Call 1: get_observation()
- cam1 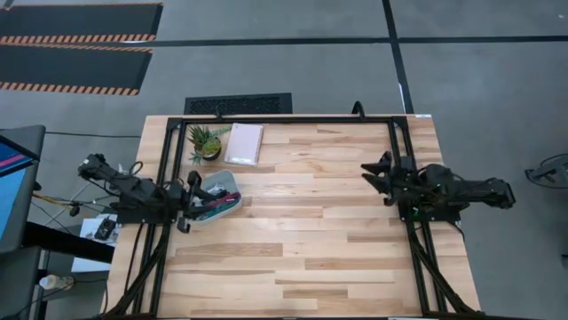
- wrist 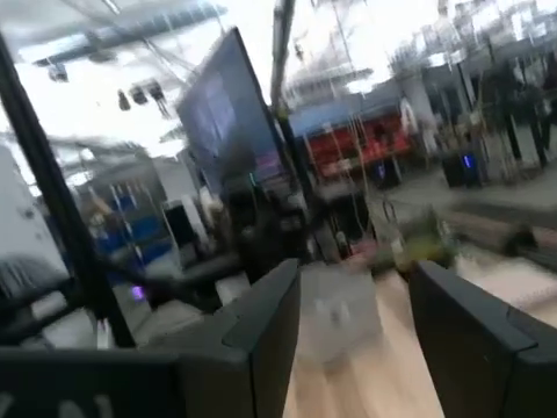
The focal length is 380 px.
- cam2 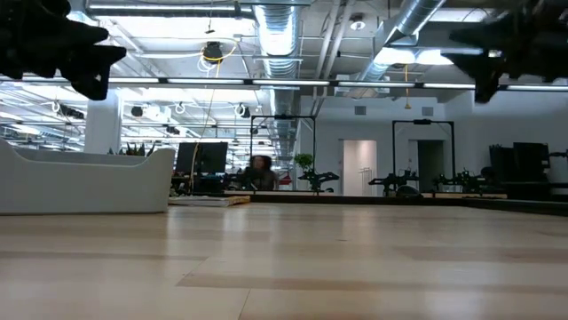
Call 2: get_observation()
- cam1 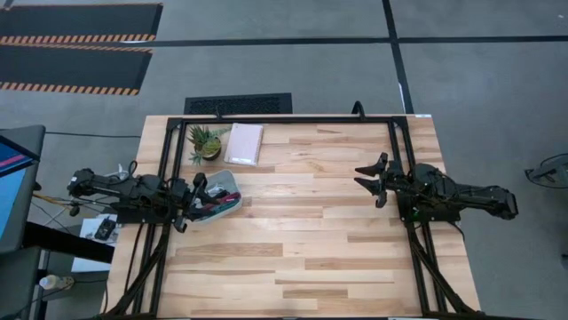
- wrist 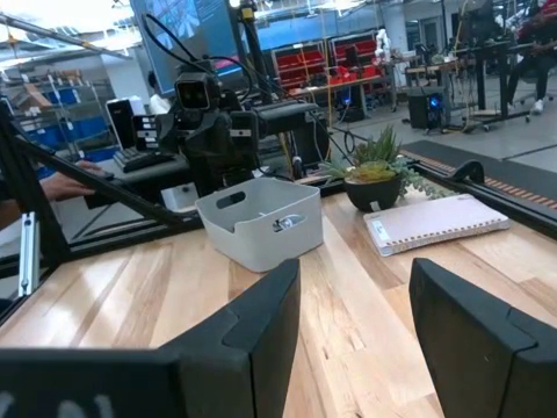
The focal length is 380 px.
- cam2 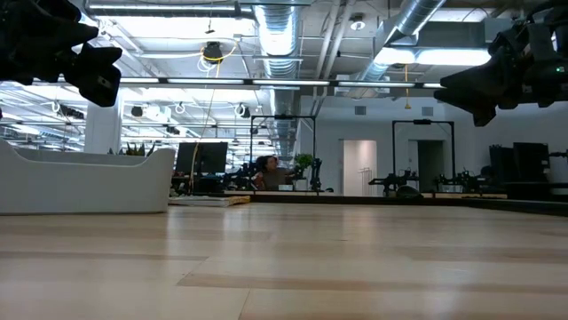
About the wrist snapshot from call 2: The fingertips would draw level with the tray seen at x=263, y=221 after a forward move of 36.8 cm.
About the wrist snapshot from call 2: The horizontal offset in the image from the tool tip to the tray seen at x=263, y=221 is 8.6 cm left.
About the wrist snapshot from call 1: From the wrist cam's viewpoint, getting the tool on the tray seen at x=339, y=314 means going down.
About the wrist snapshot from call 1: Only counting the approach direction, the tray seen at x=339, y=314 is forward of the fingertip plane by 34.5 cm.
